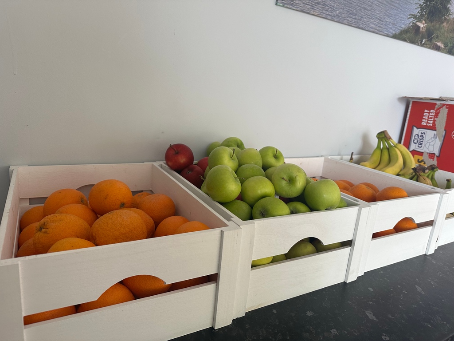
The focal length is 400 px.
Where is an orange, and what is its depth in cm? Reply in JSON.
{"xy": [109, 298], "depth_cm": 53.6}
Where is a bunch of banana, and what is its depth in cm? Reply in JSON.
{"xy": [390, 156], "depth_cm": 120.5}
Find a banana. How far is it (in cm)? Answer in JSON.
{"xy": [405, 157], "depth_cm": 120.1}
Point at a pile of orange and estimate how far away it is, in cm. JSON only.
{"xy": [103, 229], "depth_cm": 57.9}
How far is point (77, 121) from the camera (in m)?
0.810
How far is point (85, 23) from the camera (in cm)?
76.7
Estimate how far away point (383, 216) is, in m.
0.768
